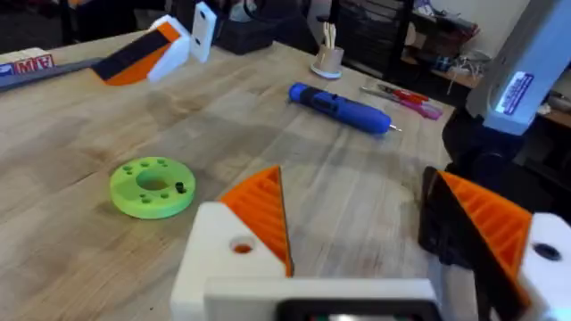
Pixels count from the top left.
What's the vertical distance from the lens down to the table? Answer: 27.5cm
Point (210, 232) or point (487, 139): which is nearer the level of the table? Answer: point (487, 139)
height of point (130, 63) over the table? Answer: 14.8cm
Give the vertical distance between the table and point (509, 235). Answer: 22.0cm
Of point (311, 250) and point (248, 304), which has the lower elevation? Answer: point (311, 250)
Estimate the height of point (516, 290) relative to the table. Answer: 21.8cm
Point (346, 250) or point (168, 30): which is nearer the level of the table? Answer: point (346, 250)
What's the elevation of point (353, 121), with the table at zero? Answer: 1.6cm
